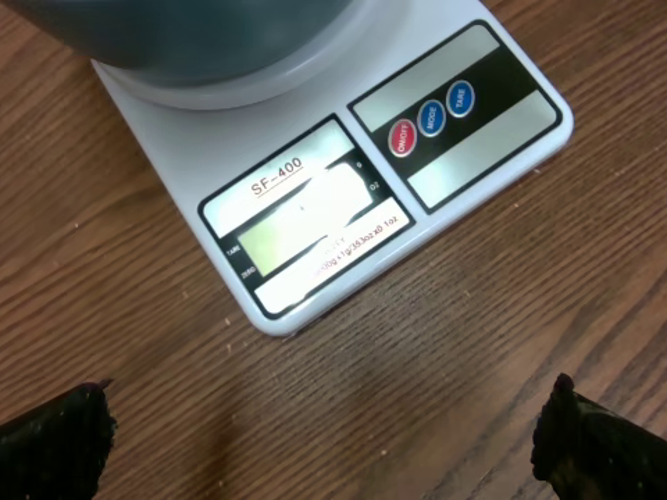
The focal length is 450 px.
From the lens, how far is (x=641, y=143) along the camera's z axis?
7.37 inches

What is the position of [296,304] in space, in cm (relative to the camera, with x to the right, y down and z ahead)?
(-1.4, 2.1, 17.1)

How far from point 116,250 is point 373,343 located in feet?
0.40

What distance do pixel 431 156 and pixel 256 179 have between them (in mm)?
70

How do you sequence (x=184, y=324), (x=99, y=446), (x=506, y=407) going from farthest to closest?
(x=184, y=324), (x=506, y=407), (x=99, y=446)

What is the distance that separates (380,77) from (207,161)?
0.08 meters

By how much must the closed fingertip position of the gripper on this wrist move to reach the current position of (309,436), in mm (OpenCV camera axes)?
(-8, 38, 77)

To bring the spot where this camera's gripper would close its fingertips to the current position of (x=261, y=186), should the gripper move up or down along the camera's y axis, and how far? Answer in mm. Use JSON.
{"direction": "up", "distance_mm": 59}

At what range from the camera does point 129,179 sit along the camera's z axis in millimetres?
211

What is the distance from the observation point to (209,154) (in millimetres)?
183

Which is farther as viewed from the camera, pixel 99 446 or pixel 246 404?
pixel 246 404

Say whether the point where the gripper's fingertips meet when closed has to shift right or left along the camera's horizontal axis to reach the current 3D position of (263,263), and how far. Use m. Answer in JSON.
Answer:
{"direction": "left", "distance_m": 0.026}

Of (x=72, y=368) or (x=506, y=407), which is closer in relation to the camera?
(x=506, y=407)

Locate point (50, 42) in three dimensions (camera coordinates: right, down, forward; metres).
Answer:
(-0.151, -0.111, 0.239)

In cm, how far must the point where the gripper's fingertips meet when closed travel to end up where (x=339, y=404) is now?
8.3

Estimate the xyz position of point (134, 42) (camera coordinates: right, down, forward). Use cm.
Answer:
(-5.7, -6.0, 12.8)

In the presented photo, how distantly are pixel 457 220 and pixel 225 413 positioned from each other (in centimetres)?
11.9

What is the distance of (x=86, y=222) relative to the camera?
207 mm

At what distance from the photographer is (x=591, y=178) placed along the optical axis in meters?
0.19

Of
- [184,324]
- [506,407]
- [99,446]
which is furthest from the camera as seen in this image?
[184,324]

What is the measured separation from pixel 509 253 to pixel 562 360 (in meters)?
0.04

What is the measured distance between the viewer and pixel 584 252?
7.04 inches

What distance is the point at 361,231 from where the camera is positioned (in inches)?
6.87

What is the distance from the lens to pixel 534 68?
18.2cm

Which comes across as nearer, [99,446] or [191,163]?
[99,446]

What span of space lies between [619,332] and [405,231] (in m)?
0.09

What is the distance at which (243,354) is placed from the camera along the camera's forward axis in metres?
0.18
